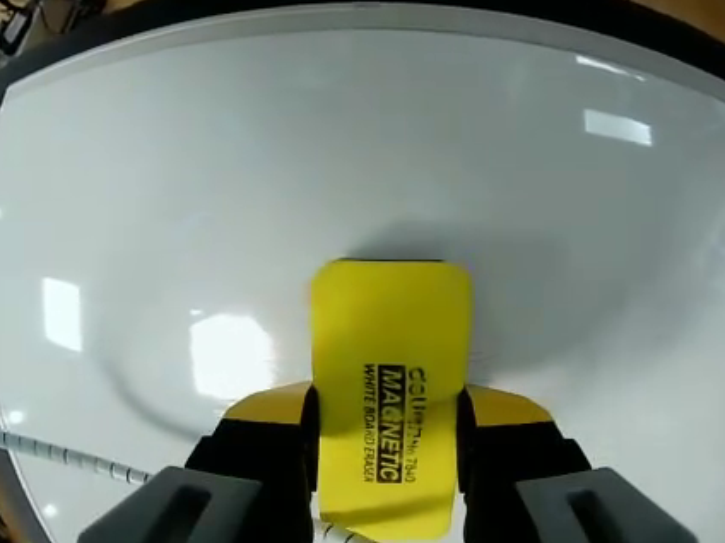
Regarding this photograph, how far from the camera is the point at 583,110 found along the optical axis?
123 millimetres

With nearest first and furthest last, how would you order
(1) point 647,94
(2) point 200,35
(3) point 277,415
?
(3) point 277,415
(1) point 647,94
(2) point 200,35

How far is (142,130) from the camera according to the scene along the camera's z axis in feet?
0.482

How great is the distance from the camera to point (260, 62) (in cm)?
13.8

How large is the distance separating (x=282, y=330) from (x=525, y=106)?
0.136m

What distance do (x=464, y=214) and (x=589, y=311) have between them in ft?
0.224

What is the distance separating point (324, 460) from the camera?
10.9cm

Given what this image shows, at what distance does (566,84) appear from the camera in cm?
12.3

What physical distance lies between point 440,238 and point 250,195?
0.257 feet

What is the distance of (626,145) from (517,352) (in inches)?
4.09

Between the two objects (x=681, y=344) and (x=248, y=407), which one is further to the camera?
(x=681, y=344)

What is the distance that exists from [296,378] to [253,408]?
0.050m

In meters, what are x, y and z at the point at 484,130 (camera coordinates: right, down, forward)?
(0.048, -0.055, 0.129)

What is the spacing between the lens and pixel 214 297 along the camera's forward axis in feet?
0.480

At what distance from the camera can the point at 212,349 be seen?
0.148 m

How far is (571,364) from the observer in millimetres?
131

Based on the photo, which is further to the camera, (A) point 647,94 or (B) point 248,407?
(A) point 647,94

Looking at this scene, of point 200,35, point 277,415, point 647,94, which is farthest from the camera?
point 200,35

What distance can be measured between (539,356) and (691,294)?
9.0cm

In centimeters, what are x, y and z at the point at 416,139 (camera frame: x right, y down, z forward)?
(2.1, -5.1, 13.2)

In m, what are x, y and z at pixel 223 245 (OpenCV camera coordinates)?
(-0.059, -0.010, 0.144)

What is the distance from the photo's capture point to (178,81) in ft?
0.470

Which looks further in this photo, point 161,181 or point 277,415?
point 161,181
